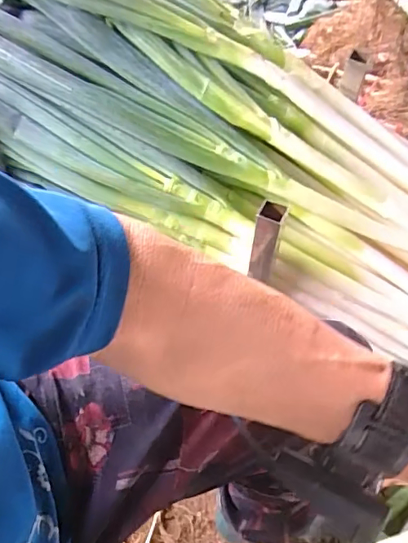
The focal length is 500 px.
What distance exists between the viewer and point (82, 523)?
354 millimetres

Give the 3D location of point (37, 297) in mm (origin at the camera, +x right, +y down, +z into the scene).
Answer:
(-74, 13, 217)

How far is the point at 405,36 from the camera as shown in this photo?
0.985 m

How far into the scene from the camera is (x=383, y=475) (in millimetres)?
274

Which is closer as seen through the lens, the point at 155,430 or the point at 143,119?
the point at 155,430

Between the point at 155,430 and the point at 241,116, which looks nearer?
the point at 155,430

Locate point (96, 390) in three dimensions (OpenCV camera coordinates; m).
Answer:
(-0.084, 0.094, 0.372)

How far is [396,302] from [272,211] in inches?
8.08

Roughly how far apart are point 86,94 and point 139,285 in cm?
36.9

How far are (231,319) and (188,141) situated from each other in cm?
35.1

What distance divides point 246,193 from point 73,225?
0.369 metres

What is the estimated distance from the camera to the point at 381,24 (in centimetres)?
108.6

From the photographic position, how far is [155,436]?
362 millimetres

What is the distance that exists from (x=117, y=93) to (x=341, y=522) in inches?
18.96

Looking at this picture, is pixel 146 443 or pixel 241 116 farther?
pixel 241 116

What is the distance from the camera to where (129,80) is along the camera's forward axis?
0.581 m

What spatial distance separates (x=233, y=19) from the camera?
0.626 metres

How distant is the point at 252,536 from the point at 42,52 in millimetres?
615

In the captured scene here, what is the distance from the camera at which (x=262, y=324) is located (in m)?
0.261

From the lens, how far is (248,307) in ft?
0.863

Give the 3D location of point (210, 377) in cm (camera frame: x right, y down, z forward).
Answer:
(0.3, 5.8, 26.3)
